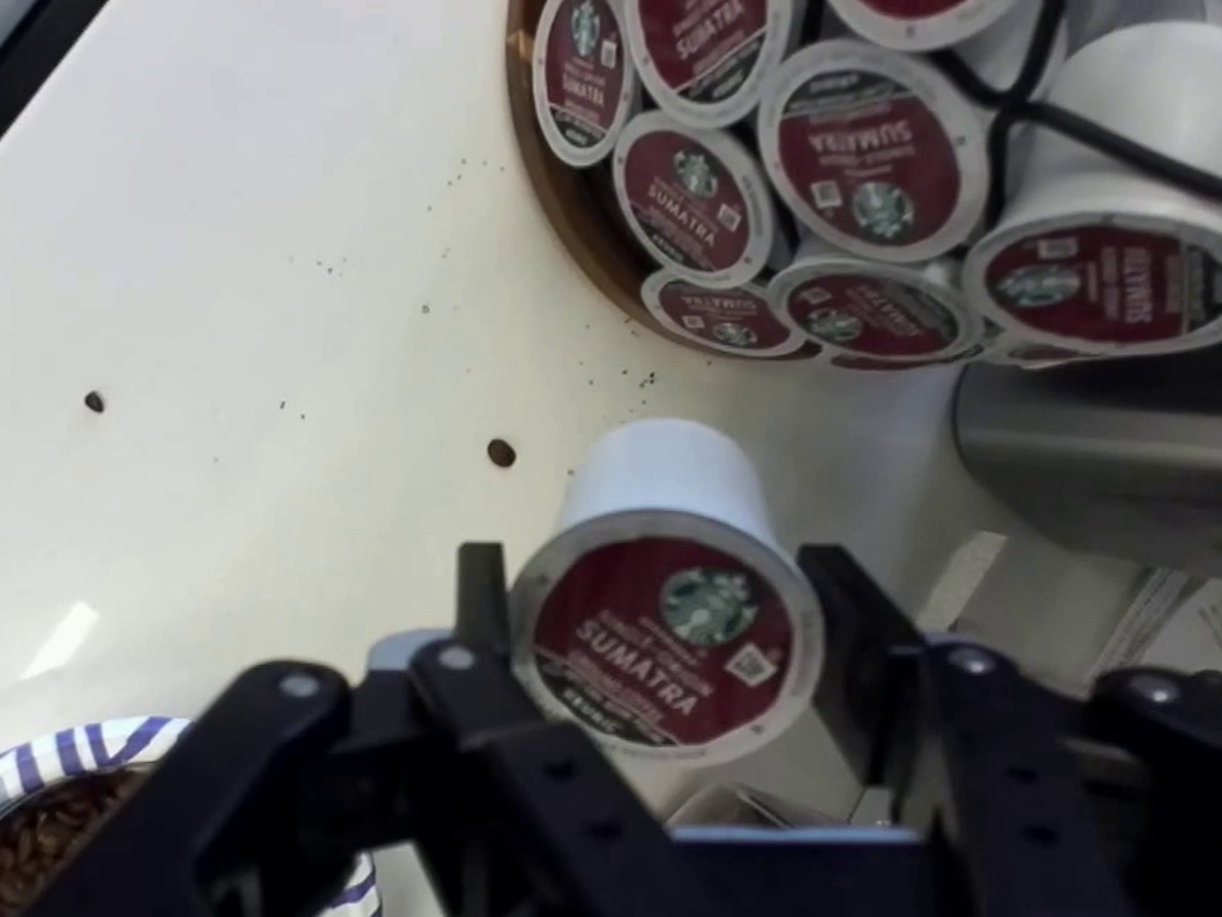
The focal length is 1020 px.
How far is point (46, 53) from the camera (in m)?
0.291
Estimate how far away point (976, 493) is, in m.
0.421
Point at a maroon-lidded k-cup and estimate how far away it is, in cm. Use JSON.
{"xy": [715, 320], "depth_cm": 30.5}
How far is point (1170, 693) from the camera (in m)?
0.115
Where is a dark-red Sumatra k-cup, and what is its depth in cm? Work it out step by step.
Position in the image: (692, 189)
Opposite edges: (665, 114), (725, 287)
Apparent size = √((725 − 665)² + (287 − 114)²) = 183 px
Real size ≈ 4.8 cm
Depth = focal length × real size / apparent size = 1020 × 4.8 / 183 = 26.8 cm
